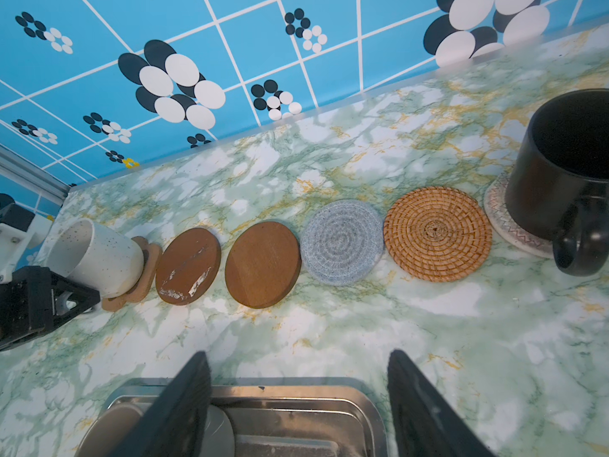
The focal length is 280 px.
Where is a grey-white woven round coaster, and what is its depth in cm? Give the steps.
Position in the image: (342, 243)
Edge pixels: (340, 200), (343, 285)
Apparent size = √((343 - 340)² + (285 - 200)²) = 85 px
True size ≈ 10.4 cm
Depth = focal length × true size / apparent size = 280 × 10.4 / 85 = 34.3 cm
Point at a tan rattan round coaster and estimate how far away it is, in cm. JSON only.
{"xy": [437, 233], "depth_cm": 30.8}
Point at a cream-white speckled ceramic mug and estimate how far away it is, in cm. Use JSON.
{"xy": [98, 261], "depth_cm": 38.4}
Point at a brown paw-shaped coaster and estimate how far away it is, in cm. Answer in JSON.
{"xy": [152, 261], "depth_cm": 45.6}
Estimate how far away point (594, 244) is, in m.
0.19
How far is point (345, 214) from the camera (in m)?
0.36
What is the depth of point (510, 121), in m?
0.34
